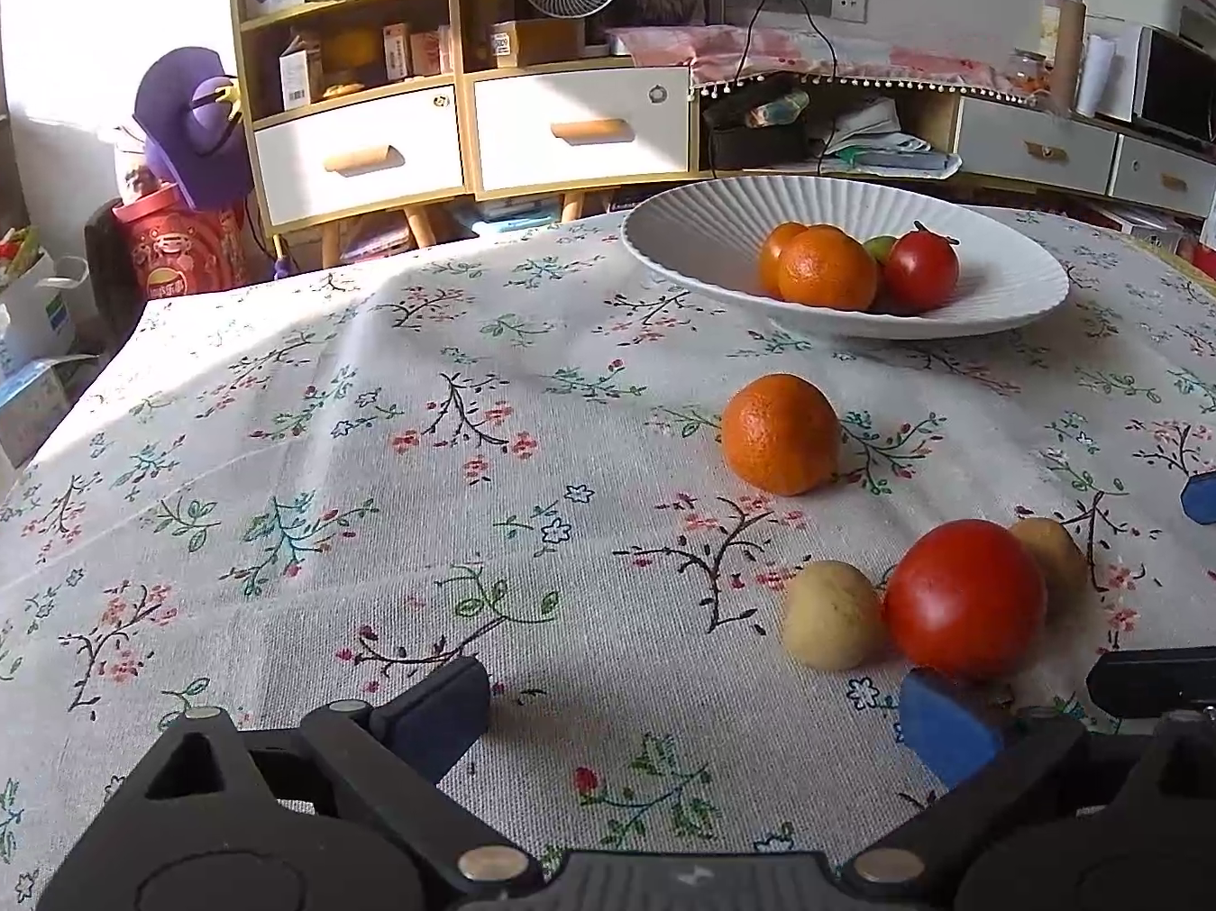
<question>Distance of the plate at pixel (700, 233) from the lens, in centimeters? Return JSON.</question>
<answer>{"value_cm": 31.0}</answer>
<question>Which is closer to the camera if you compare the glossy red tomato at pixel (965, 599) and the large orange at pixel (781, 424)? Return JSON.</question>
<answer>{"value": "glossy red tomato"}</answer>
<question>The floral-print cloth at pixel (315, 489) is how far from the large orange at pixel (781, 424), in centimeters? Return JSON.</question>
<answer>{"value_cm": 15.2}</answer>
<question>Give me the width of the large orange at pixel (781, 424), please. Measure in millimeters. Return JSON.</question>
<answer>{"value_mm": 35}</answer>
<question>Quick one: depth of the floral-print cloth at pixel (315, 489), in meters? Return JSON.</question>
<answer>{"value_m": 0.199}</answer>
